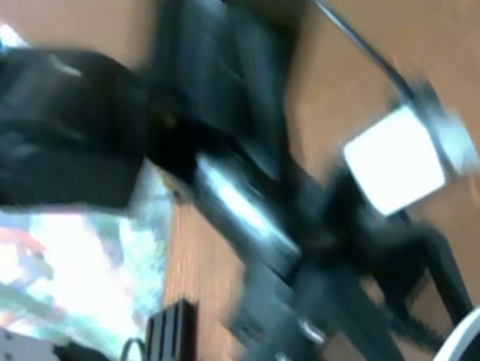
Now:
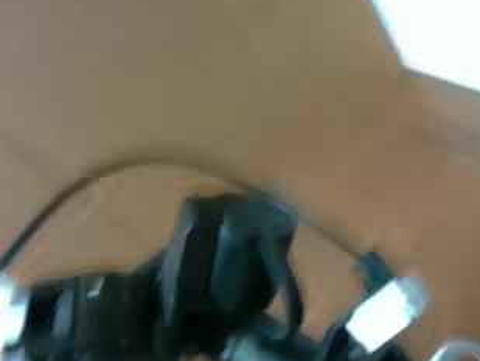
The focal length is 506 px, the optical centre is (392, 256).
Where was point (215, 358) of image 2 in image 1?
[189, 181]
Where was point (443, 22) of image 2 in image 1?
out of view
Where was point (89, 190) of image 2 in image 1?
hidden
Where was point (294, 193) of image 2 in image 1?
[399, 72]
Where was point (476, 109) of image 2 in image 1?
out of view
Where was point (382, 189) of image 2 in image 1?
out of view
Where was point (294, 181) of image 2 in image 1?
[403, 58]
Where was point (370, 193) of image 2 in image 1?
out of view
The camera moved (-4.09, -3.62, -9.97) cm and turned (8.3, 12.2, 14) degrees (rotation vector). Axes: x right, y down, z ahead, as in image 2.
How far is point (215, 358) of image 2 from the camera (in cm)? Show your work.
Same point in image 1: (189, 181)
Lens distortion: small
With the camera's turn undone = (189, 181) rotated by (-8.3, -12.2, -14) degrees = (47, 321)
Parallax in x = 47 − 215 = -168 px
Pixels from centre = 47 − 392 = -345 px
Depth = (focal length × move right − pixels from centre × move ahead) ÷ parallax = (506 × (-4.09) − (-345) × (-9.97)) ÷ (-168) = (-2069.54 − 3439.65) ÷ (-168) = -5509.19 ÷ (-168) = 32.8 cm
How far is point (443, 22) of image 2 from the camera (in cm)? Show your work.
Same point in image 1: out of view, so can't triangulate
Depth ≈ 78.4 cm
